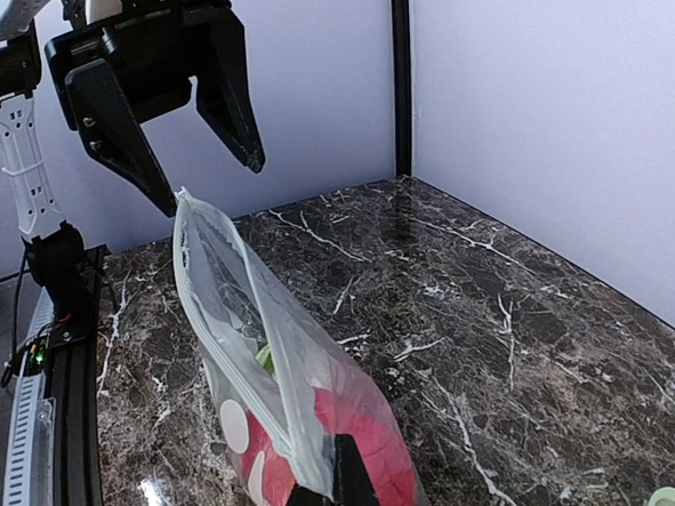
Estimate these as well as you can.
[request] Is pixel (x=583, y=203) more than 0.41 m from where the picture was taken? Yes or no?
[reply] Yes.
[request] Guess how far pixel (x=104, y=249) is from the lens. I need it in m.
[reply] 0.703 m.
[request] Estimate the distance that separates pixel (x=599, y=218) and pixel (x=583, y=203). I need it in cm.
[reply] 3.7 cm.
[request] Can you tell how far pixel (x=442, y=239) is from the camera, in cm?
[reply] 65.1 cm.
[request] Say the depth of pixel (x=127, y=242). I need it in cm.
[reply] 74.9 cm.
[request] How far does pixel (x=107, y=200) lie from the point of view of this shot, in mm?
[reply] 692 mm.
